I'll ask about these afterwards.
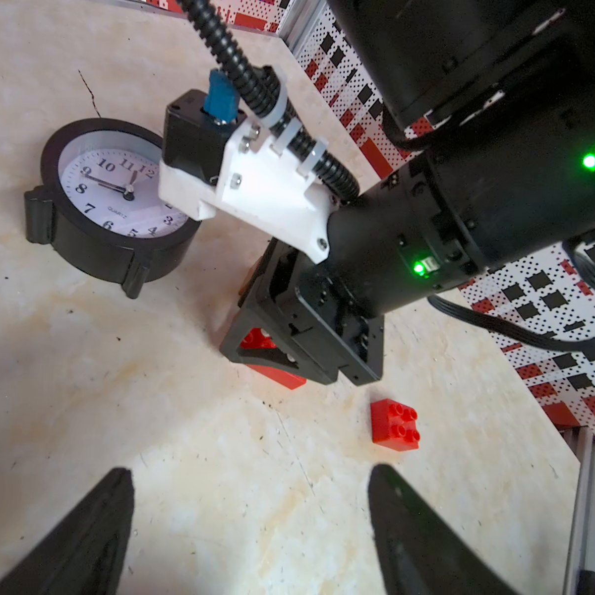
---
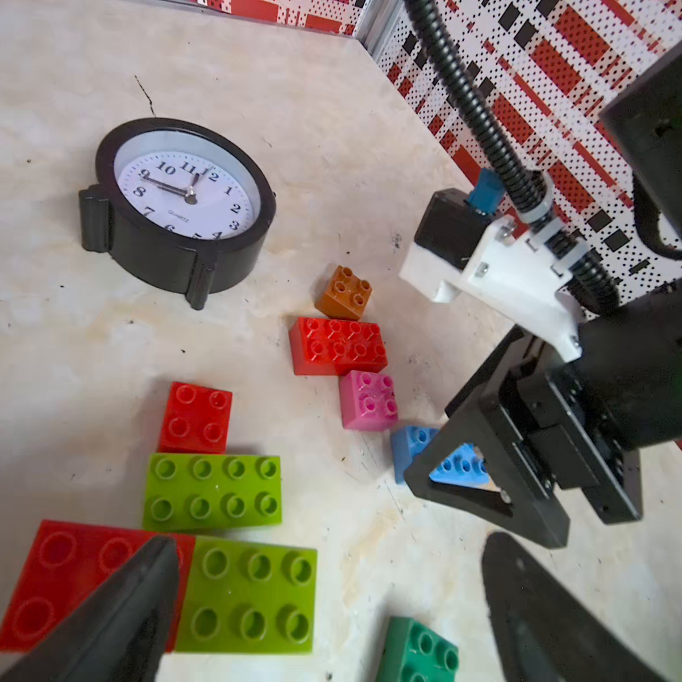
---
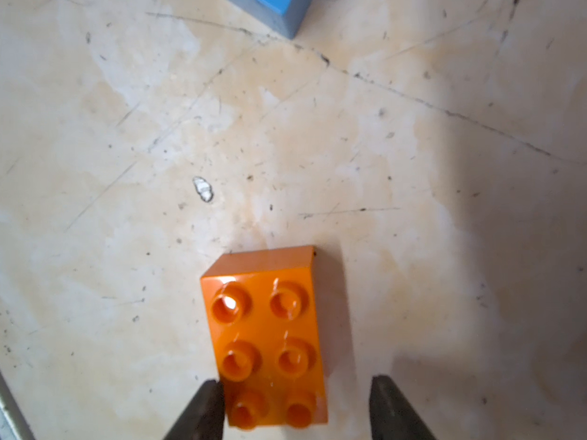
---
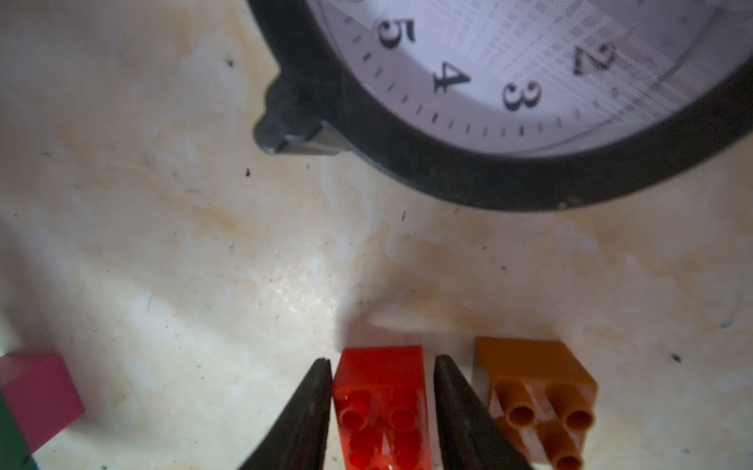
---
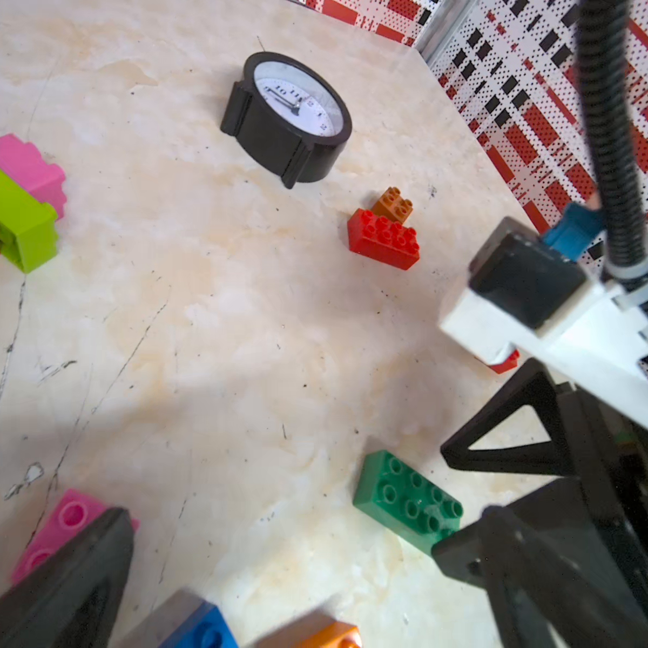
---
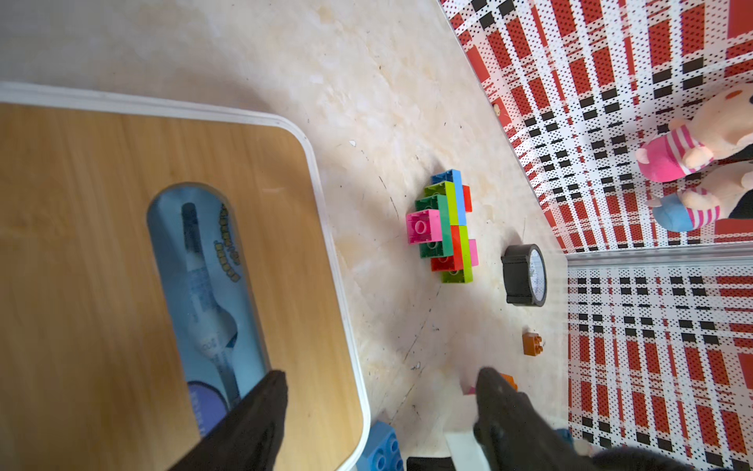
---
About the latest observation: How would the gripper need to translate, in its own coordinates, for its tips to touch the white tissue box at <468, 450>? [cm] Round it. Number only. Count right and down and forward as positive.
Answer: (+5, +7, +2)
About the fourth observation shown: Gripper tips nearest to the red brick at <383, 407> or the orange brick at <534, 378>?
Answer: red brick
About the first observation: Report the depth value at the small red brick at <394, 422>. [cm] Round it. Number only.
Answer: 27
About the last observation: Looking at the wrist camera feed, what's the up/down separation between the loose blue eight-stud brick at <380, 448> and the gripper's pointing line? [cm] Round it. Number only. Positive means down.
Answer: +15
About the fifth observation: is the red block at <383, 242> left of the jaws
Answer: Nope
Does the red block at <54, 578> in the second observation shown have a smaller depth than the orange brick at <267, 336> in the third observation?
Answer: Nope
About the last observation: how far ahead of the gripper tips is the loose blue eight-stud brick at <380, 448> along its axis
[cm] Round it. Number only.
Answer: 5
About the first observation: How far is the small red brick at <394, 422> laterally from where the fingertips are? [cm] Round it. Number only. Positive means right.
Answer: +12
